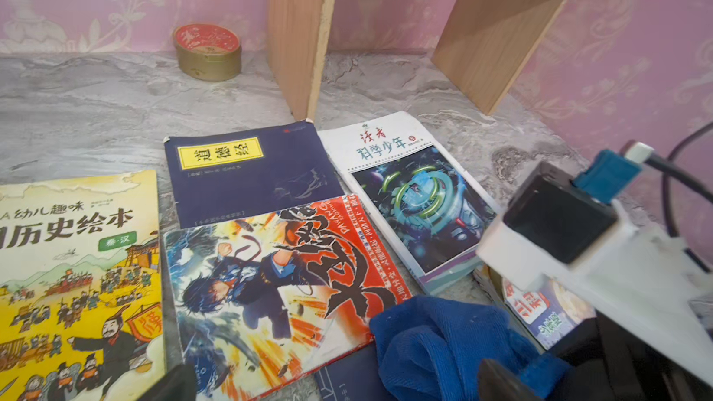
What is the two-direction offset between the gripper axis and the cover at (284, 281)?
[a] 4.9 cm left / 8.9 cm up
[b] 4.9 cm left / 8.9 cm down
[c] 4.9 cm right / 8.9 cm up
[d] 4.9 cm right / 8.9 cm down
[b] 4.9 cm left / 8.9 cm down
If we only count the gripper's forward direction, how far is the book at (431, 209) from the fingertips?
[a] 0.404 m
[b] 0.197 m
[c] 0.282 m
[c] 0.282 m
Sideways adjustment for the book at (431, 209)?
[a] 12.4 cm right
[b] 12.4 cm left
[a] 12.4 cm right
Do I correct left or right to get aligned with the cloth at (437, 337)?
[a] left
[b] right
[b] right
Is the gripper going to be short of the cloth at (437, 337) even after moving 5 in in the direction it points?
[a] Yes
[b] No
[b] No
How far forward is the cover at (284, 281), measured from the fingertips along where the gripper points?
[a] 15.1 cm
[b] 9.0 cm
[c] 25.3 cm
[a] 15.1 cm
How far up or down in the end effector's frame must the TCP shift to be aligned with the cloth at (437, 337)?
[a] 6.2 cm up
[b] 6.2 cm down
[b] 6.2 cm down
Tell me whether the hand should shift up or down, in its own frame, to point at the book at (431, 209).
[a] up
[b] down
[b] down
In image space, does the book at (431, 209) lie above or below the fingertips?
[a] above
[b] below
[a] above
